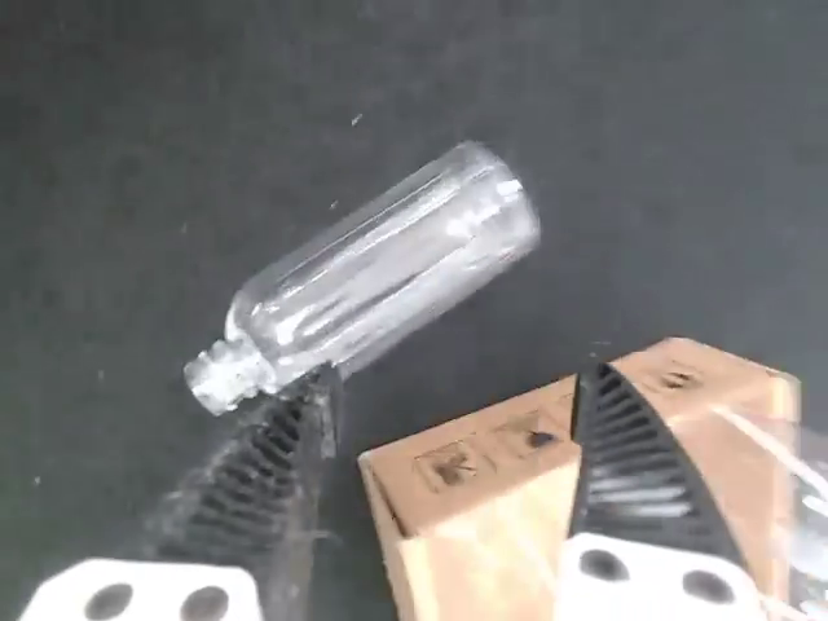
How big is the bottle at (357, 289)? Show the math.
True span ≈ 13.1 cm
Endpoints: (194, 394), (521, 185)
Span in the image = √((521 - 194)² + (394 - 185)²) = 388 px
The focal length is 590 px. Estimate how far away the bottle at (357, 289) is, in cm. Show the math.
Depth = focal length × true span / span in the image = 590 × 13.1 / 388 = 19.9 cm
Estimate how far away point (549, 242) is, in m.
0.218
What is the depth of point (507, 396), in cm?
22.9
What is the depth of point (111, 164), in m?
0.166
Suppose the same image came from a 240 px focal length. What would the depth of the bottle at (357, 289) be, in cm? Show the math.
Depth = focal length × true span / span in the image = 240 × 13.1 / 388 = 8.1 cm
